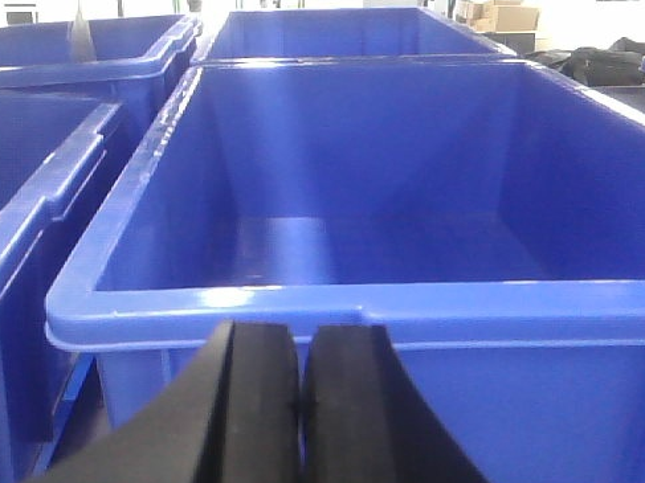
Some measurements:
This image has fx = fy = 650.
Of the surface at (137, 35) and the big empty blue bin at (404, 303), is the latter farther from the camera? Return a boolean.
=> false
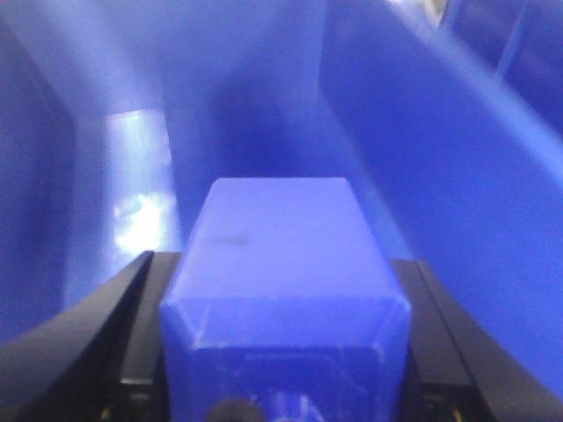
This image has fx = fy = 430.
Of the surface at (488, 128) and the surface at (402, 346), is the latter farther from the camera? Return a boolean.
=> false
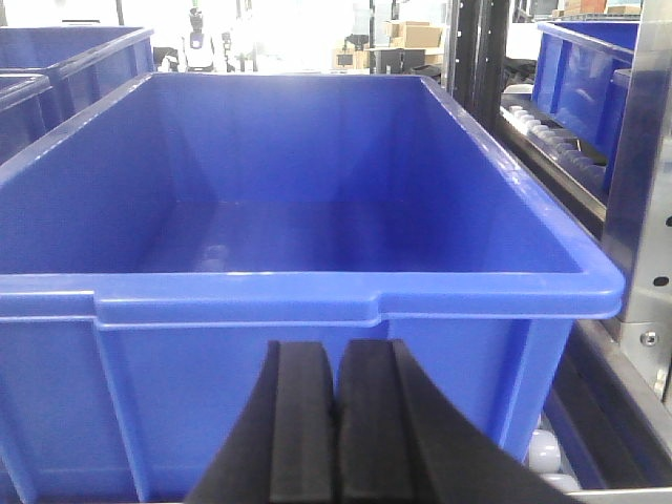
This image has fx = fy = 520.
Of the surface at (3, 348) and the metal rack post at (646, 210), is the latter farther from the camera? Return a boolean.
=> true
